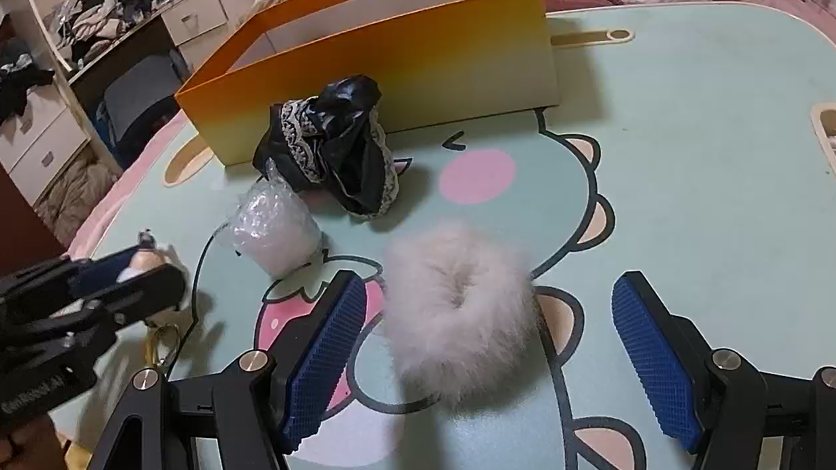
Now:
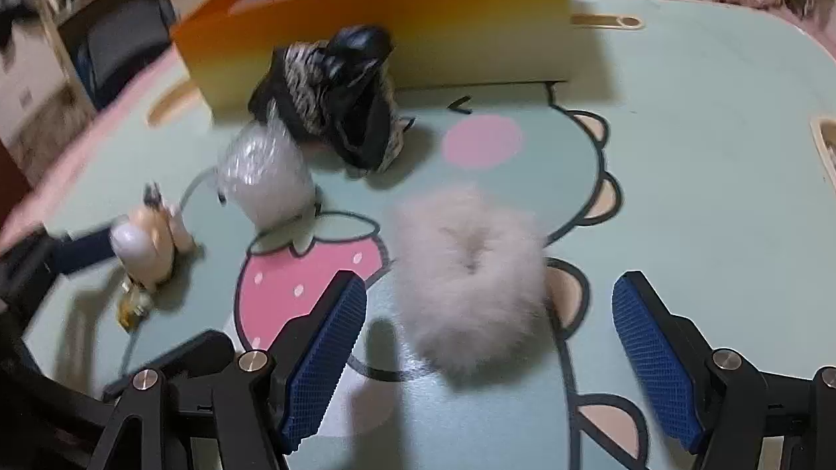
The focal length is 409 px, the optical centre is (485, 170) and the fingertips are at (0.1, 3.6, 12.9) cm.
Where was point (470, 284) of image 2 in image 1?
[452, 319]
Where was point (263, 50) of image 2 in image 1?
[264, 106]
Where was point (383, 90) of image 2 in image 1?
[375, 136]
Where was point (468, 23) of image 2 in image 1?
[453, 61]
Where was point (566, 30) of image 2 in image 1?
[548, 56]
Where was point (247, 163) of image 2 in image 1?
[253, 218]
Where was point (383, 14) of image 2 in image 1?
[373, 59]
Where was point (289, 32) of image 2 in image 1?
[288, 84]
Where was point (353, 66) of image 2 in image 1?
[343, 118]
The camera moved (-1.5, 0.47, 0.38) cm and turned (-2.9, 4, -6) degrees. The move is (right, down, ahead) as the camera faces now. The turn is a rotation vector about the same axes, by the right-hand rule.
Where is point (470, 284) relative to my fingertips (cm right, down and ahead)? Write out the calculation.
Same point in image 1: (452, 319)
Lens distortion: small
Without the rotation = (452, 319) rotated by (2.9, -4, 6) degrees = (410, 292)
Disparity in x = 410 - 470 = -60 px
Pixels from centre = 410 - 485 = -75 px
Depth = (focal length * move right - pixels from centre * move ahead) / disparity = (409 * (-1.5) - (-75) * 0.38) / (-60) = (-613.5 - (-28.5)) / (-60) = -585 / (-60) = 9.8 cm
Right of the camera = (x - centre x) * depth / focal length = (470 - 485) * 9.8 / 409 = -0.4 cm
Down from the camera = (y - centre y) * depth / focal length = (284 - 170) * 9.8 / 409 = 2.7 cm
From the fingertips = (right, down, depth) - fingertips = (-0.4, 2.7, 9.8) - (0.1, 3.6, 12.9) = (-0.5, -0.9, -3.1) cm
If I closed now, would that point be between the fingertips? maybe
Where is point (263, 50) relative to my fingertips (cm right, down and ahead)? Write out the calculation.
Same point in image 1: (264, 106)
Lens distortion: too large to triangulate
Depth by eye ≈ 19.3 cm
Right of the camera ≈ -12.1 cm
Down from the camera ≈ -6.6 cm
From the fingertips = (right, down, depth) - fingertips = (-12.1, -6.6, 19.3) - (0.1, 3.6, 12.9) = (-12.2, -10.2, 6.4) cm
If I closed now, would that point be between the fingertips? no
